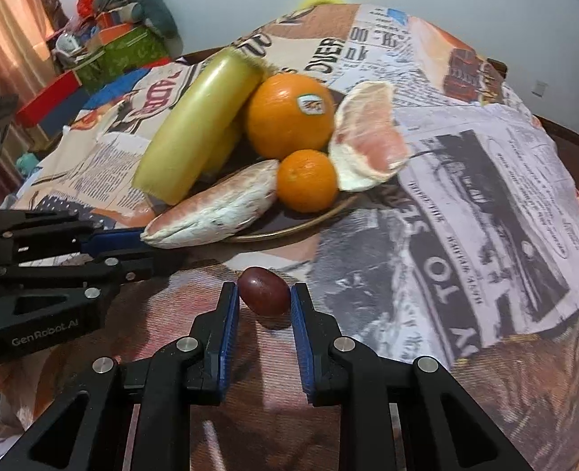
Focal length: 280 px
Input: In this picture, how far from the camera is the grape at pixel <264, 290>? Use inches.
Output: about 4.7 inches
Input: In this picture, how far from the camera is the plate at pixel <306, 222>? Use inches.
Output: about 6.1 inches
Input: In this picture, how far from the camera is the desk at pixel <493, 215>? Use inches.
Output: about 6.4 inches
